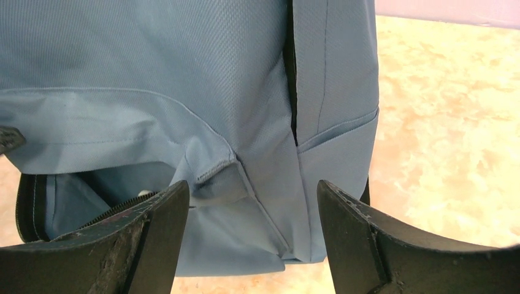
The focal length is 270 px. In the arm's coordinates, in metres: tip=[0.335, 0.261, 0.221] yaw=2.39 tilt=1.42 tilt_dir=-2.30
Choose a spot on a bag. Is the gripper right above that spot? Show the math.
Bag: at (278, 94)
Where the gripper would land: (281, 252)
Gap right in the image ≈ 0.019 m
Gap up in the image ≈ 0.034 m
Image right, in the arm's axes = (cos(yaw), sin(yaw)) = (cos(2.39), sin(2.39)) = (-0.731, 0.683)
Image up, in the arm's axes = (-sin(yaw), cos(yaw)) = (-0.683, -0.731)
Move = gap right * image right + gap up * image up = 0.019 * (-0.731, 0.683) + 0.034 * (-0.683, -0.731) = (-0.037, -0.012) m
Goal = tip + move = (0.335, 0.261) + (-0.037, -0.012) = (0.298, 0.249) m
Distance to move = sqrt((-0.037)^2 + (-0.012)^2) = 0.039 m
Lined up (within 0.02 m)? 0.039 >= 0.02, so no
